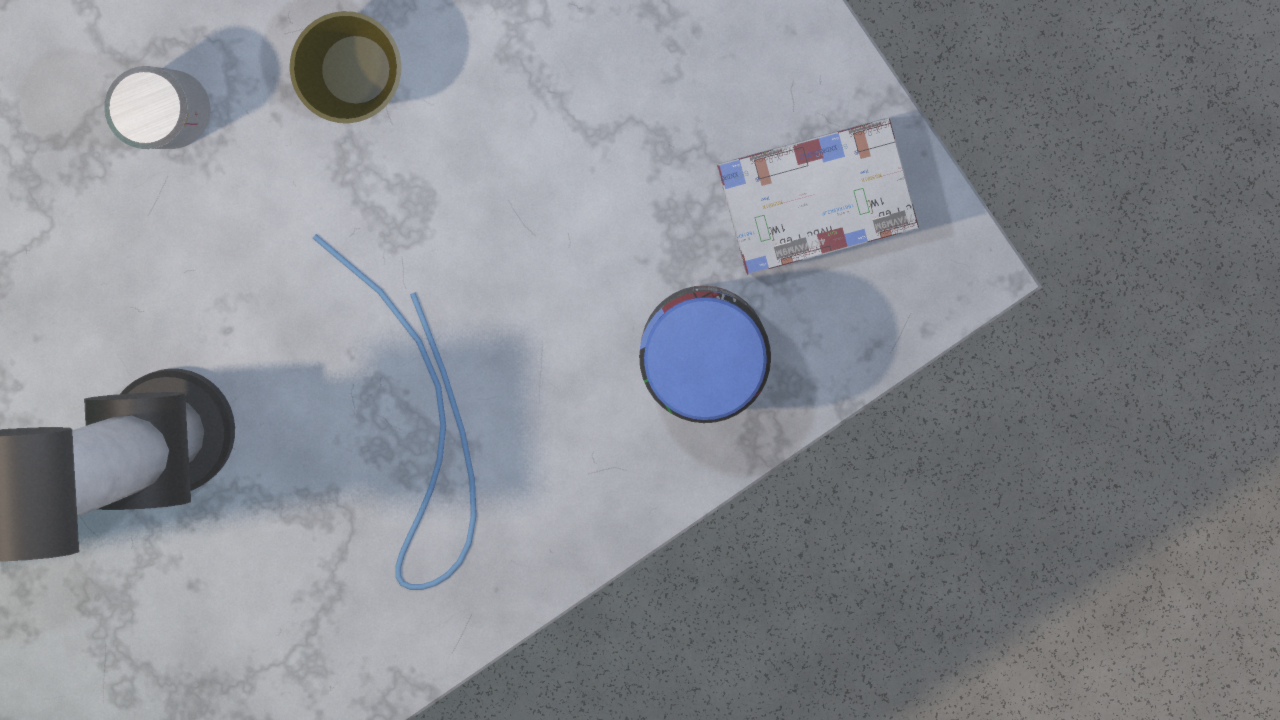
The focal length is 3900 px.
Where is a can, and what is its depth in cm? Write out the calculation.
Position in the image: (156, 108)
Opposite edges: (157, 67), (157, 148)
Apparent size = 148 - 67 = 81 px
Physical size ≈ 5.2 cm
Depth = focal length × physical size / apparent size = 3900 × 5.2 / 81 = 250.4 cm
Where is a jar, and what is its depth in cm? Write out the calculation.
Position in the image: (704, 354)
Opposite edges: (705, 285), (705, 422)
Apparent size = 422 - 285 = 137 px
Physical size ≈ 8.9 cm
Depth = focal length × physical size / apparent size = 3900 × 8.9 / 137 = 253.4 cm
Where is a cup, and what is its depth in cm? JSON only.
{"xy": [345, 67], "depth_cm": 261.4}
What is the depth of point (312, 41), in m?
2.560
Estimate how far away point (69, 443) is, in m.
2.155
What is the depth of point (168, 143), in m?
2.500
